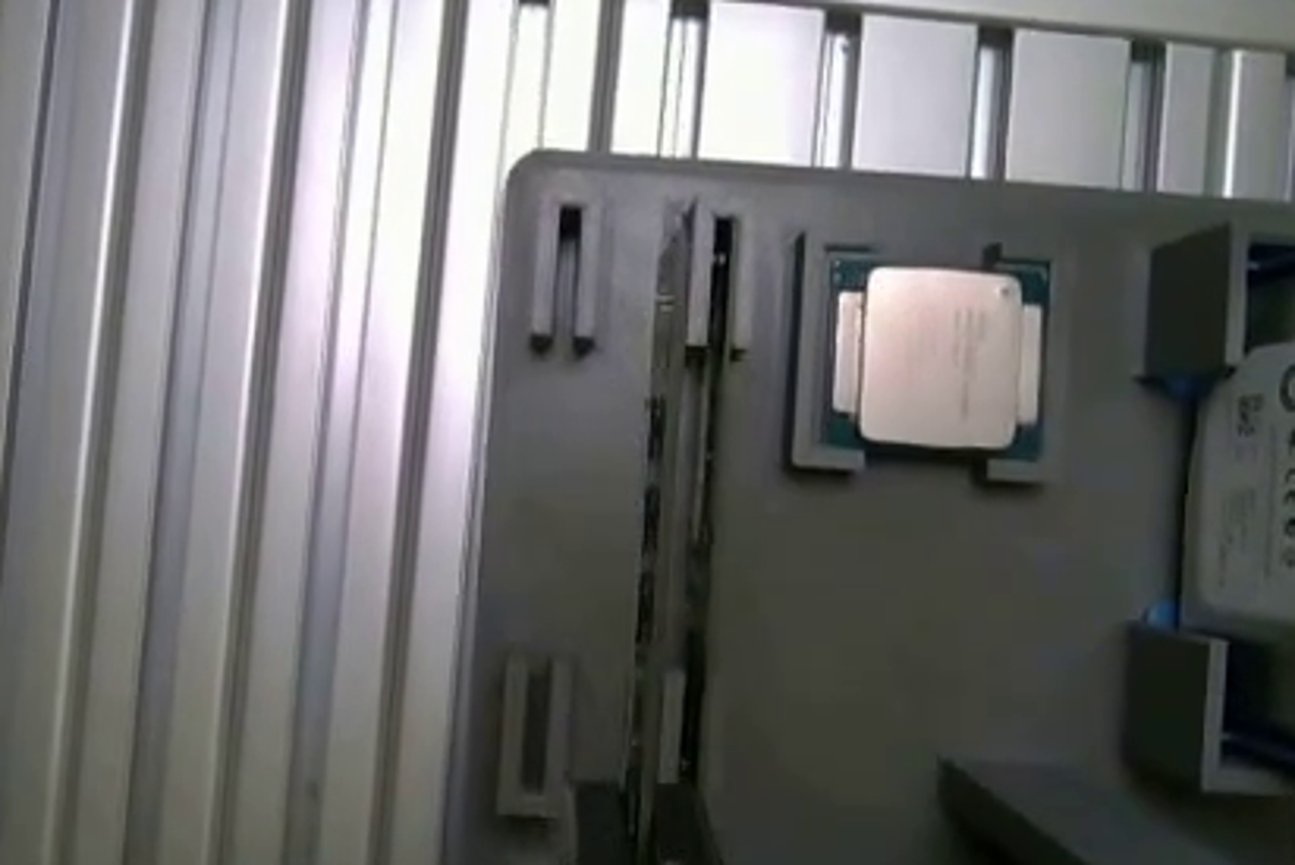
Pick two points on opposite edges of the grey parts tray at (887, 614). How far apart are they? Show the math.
True size ≈ 17.1 cm
Edges: (481, 520), (1173, 581)
Size in the image = √((1173 − 481)² + (581 − 520)²) = 695 px
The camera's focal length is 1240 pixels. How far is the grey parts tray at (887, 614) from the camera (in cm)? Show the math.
Distance = focal length × true size ÷ size in the image = 1240 × 17.1 ÷ 695 = 30.5 cm
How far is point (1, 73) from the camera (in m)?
0.315
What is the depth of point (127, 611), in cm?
30.9
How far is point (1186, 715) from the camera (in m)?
0.272
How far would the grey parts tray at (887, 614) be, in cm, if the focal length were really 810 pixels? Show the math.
Distance = focal length × true size ÷ size in the image = 810 × 17.1 ÷ 695 = 19.9 cm
